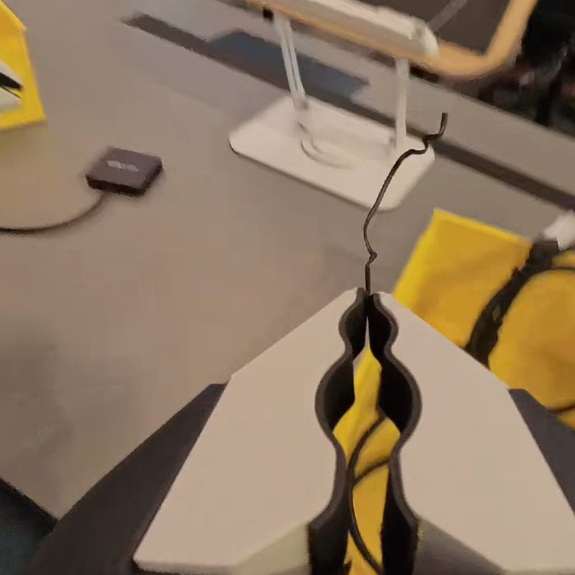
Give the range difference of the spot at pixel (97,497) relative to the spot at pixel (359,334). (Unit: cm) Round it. -5 cm.
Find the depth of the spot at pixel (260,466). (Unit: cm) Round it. 8 cm.
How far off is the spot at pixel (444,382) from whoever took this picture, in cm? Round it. 9 cm.
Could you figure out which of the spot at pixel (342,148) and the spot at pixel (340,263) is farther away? The spot at pixel (342,148).
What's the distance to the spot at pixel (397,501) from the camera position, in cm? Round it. 7 cm.
